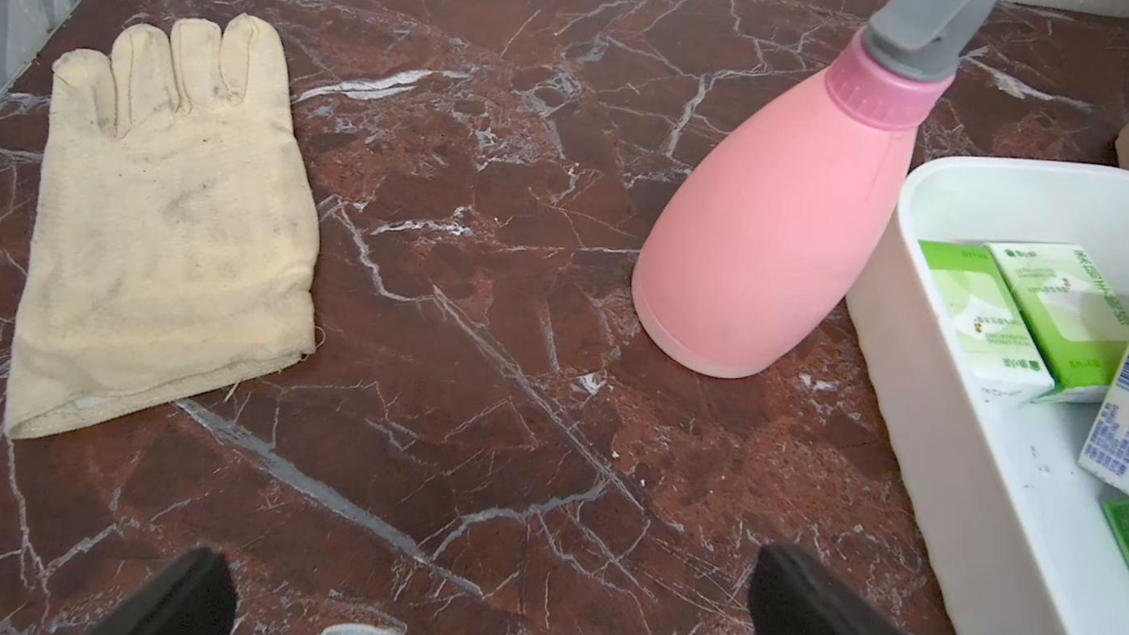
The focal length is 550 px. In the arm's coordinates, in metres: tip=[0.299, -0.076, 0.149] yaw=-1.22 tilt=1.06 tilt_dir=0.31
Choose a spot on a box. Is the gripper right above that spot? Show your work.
Box: pixel (995, 342)
Going straight down, the gripper lands at: (464, 615)
Error right in the picture: about 0.240 m
Error up in the picture: about 0.097 m
Picture right, in the arm's axes = (cos(yaw), sin(yaw)) = (cos(-1.22), sin(-1.22)) = (0.344, -0.939)
Picture up, in the arm's axes = (-sin(yaw), cos(yaw)) = (0.939, 0.344)
Move = error right * picture right + error up * picture up = 0.240 * (0.344, -0.939) + 0.097 * (0.939, 0.344) = (0.174, -0.192) m
New position = tip + move = (0.299, -0.076) + (0.174, -0.192) = (0.473, -0.268) m
Length of the move = sqrt(0.174^2 + (-0.192)^2) = 0.259 m
Lined up (within 0.02 m)? 0.259 >= 0.02, so no
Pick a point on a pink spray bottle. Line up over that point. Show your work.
Pink spray bottle: pixel (762, 240)
Going straight down, the gripper lands at: (464, 615)
Error right in the picture: about 0.105 m
Error up in the picture: about 0.107 m
Picture right, in the arm's axes = (cos(yaw), sin(yaw)) = (cos(-1.22), sin(-1.22)) = (0.344, -0.939)
Picture up, in the arm's axes = (-sin(yaw), cos(yaw)) = (0.939, 0.344)
Move = error right * picture right + error up * picture up = 0.105 * (0.344, -0.939) + 0.107 * (0.939, 0.344) = (0.137, -0.062) m
New position = tip + move = (0.299, -0.076) + (0.137, -0.062) = (0.436, -0.138) m
Length of the move = sqrt(0.137^2 + (-0.062)^2) = 0.150 m
Lined up before moving (within 0.02 m)? 0.150 >= 0.02, so no
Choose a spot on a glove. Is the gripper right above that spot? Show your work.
Glove: pixel (175, 237)
Going straight down, the gripper lands at: (464, 615)
Error right in the picture: about -0.154 m
Error up in the picture: about 0.158 m
Picture right, in the arm's axes = (cos(yaw), sin(yaw)) = (cos(-1.22), sin(-1.22)) = (0.344, -0.939)
Picture up, in the arm's axes = (-sin(yaw), cos(yaw)) = (0.939, 0.344)
Move = error right * picture right + error up * picture up = -0.154 * (0.344, -0.939) + 0.158 * (0.939, 0.344) = (0.095, 0.199) m
New position = tip + move = (0.299, -0.076) + (0.095, 0.199) = (0.394, 0.123) m
Length of the move = sqrt(0.095^2 + 0.199^2) = 0.221 m
Lined up (within 0.02 m)? 0.221 >= 0.02, so no
